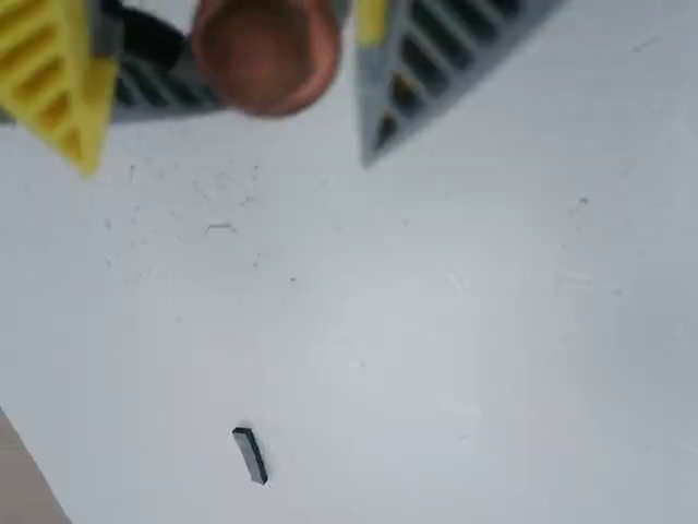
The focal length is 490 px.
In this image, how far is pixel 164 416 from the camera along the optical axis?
0.767ft

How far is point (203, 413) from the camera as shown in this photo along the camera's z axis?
23.4 cm

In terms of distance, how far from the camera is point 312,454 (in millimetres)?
231

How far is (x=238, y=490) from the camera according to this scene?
224 mm

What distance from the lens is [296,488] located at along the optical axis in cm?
22.7

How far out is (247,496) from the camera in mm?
224

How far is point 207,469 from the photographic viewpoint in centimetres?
22.7

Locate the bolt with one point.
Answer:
(264, 54)
